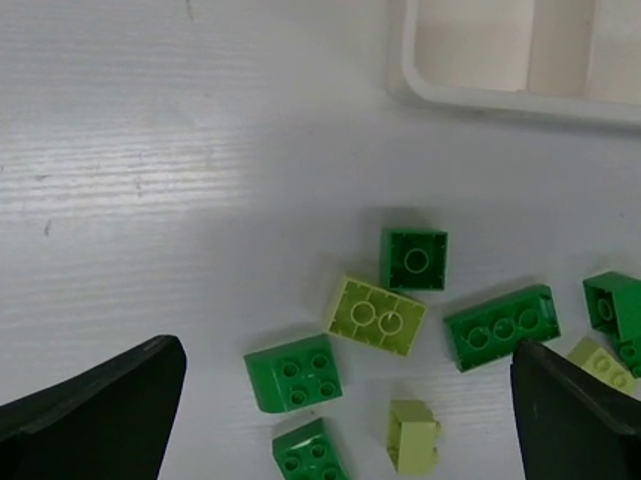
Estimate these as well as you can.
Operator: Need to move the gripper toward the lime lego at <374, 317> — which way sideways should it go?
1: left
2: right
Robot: 2
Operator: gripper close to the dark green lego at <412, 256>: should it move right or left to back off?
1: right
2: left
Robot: 2
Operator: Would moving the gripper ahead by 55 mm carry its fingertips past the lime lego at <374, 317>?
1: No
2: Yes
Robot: 1
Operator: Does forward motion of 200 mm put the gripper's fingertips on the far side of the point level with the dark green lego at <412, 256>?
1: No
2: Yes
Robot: 2
